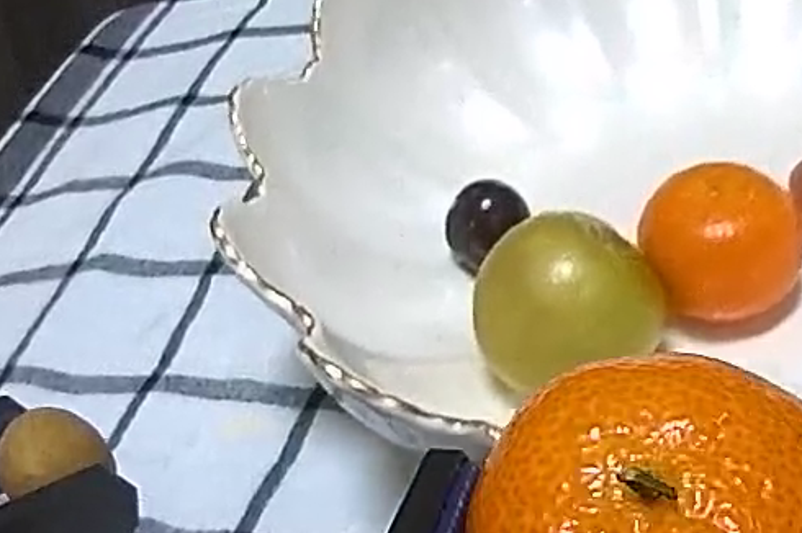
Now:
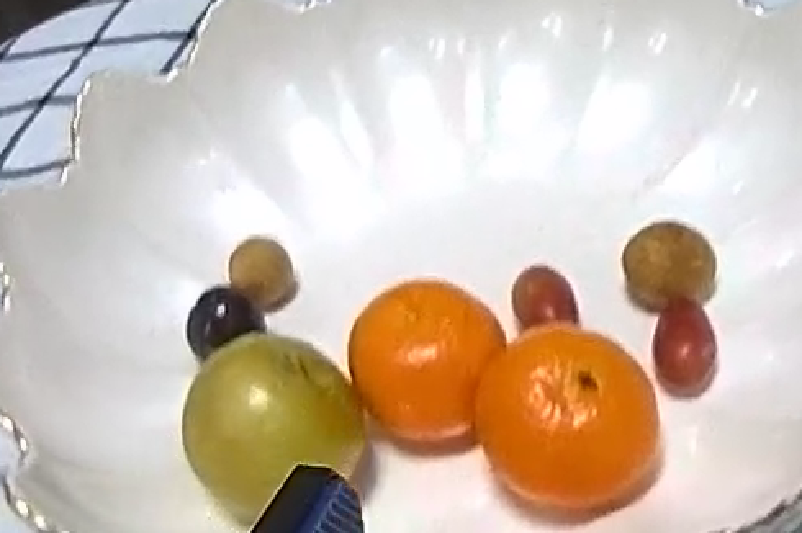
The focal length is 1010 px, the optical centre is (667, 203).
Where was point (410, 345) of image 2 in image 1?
[713, 221]
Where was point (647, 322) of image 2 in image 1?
out of view
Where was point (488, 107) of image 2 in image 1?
[726, 19]
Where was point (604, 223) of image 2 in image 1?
out of view
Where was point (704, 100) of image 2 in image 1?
out of view
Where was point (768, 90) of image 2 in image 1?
out of view
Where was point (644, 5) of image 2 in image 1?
out of view
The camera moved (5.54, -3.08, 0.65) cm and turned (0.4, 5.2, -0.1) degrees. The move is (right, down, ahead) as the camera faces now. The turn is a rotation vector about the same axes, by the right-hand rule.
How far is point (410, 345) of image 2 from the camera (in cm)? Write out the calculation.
Match in image 1: (713, 221)
Lens distortion: too large to triangulate
Depth: about 25.4 cm
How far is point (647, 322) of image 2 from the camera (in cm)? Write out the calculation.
Match in image 1: out of view, so can't triangulate
Depth: about 30.4 cm
